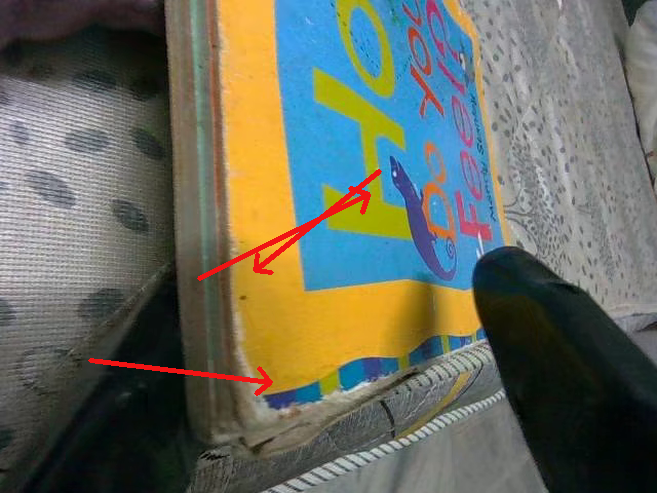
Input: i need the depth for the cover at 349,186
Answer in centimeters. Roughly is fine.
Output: about 9 cm
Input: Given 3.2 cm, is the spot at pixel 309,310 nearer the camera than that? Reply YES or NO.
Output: NO
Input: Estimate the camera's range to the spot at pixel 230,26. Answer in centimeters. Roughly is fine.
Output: about 7 cm
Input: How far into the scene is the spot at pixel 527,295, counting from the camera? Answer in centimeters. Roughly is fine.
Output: about 8 cm
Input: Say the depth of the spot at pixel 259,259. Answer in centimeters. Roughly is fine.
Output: about 7 cm
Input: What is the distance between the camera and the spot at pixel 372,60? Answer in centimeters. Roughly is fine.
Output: about 12 cm
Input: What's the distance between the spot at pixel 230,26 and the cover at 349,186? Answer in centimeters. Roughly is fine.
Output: about 4 cm
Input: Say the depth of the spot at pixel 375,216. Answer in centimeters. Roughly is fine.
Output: about 10 cm
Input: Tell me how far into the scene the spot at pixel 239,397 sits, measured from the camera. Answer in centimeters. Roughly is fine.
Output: about 6 cm
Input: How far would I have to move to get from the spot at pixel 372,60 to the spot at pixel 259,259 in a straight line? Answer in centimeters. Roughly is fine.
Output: about 8 cm
